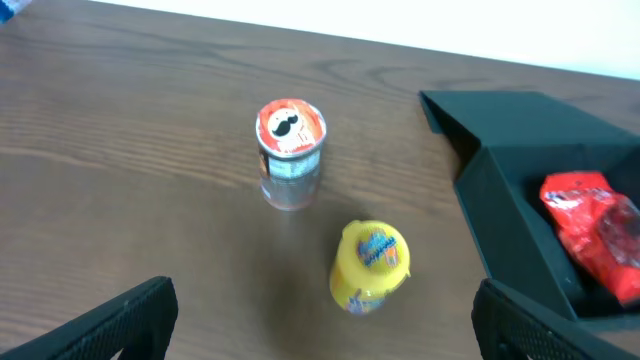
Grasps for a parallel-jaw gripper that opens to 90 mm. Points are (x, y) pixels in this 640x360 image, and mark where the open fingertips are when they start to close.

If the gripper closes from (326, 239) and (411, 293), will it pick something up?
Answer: Yes

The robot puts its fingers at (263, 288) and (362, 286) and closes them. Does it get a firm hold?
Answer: No

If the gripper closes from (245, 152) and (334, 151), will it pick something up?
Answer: Yes

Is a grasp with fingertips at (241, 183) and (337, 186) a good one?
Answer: No

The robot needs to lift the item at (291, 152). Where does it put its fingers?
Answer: [[247, 145], [332, 148]]

